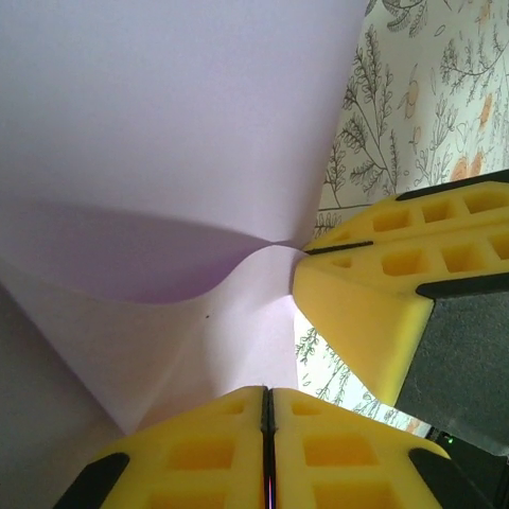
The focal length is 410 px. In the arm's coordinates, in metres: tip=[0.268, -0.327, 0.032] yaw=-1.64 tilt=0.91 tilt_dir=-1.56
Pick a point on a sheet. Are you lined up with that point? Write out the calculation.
Sheet: pixel (129, 127)
Spot straight below the gripper: (222, 381)
Gap right in the image ~ -0.017 m
Gap up in the image ~ 0.062 m
Image right, in the arm's axes = (cos(yaw), sin(yaw)) = (cos(-1.64), sin(-1.64)) = (-0.069, -0.998)
Image up, in the arm's axes = (-sin(yaw), cos(yaw)) = (0.998, -0.069)
Move = gap right * image right + gap up * image up = -0.017 * (-0.069, -0.998) + 0.062 * (0.998, -0.069) = (0.063, 0.013) m
Target = tip + move = (0.268, -0.327) + (0.063, 0.013) = (0.331, -0.314) m
Distance to move = sqrt(0.063**2 + 0.013**2) = 0.064 m
Lined up (within 0.02 m)? 0.064 >= 0.02, so no
